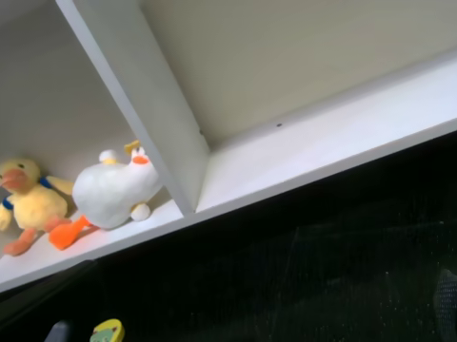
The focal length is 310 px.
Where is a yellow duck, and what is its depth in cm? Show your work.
Position in the image: (36, 204)
Opposite edges: (30, 245), (35, 163)
Size in pixels = √((35 - 30)² + (245 - 163)²) = 82 px
Actual size ≈ 11.7 cm
Depth = focal length × actual size / size in pixels = 310 × 11.7 / 82 = 44.2 cm
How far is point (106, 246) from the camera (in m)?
0.34
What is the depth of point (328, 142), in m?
0.35
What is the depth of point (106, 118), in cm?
43.9
